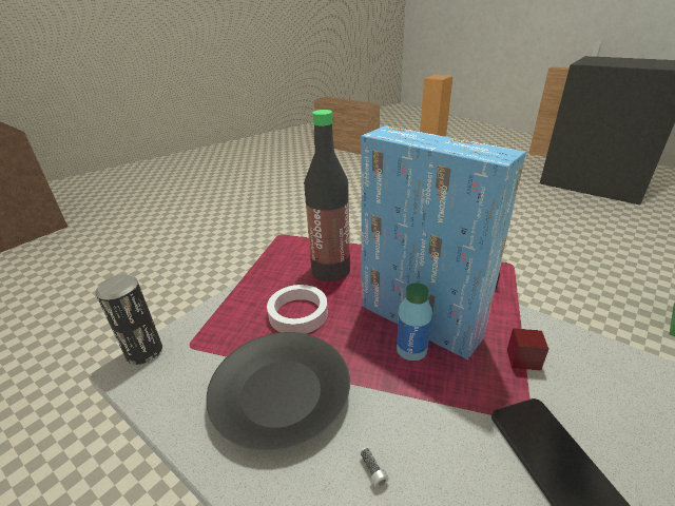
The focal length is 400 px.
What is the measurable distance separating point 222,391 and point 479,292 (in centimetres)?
36.4

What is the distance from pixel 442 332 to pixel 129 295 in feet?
1.450

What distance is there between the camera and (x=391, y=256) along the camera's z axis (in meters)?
0.591

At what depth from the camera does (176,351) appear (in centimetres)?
61.9

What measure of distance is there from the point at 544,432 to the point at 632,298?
1.593 metres

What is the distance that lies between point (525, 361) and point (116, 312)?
0.563 metres

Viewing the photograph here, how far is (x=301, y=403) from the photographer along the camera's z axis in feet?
1.731

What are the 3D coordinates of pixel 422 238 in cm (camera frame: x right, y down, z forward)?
(11.4, -1.9, 53.9)

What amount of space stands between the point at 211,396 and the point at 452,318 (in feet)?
1.128

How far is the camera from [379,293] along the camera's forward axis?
64.7 cm

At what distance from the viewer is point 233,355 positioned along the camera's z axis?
0.579 meters

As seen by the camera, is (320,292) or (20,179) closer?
(320,292)

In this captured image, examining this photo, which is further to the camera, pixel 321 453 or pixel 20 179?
pixel 20 179

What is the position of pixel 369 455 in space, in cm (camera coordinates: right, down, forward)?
(3.6, 23.0, 45.4)

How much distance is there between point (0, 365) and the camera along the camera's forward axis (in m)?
1.519

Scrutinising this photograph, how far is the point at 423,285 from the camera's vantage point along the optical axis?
1.806ft

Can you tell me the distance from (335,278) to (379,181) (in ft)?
0.853

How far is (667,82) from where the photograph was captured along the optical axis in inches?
82.32

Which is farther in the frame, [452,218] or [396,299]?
[396,299]

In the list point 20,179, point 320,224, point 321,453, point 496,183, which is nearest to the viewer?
point 496,183

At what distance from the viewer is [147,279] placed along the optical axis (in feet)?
6.396

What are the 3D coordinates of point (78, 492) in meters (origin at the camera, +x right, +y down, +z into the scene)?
(-0.720, 0.667, 1.113)

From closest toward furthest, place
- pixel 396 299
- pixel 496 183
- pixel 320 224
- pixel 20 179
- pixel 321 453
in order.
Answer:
1. pixel 496 183
2. pixel 321 453
3. pixel 396 299
4. pixel 320 224
5. pixel 20 179
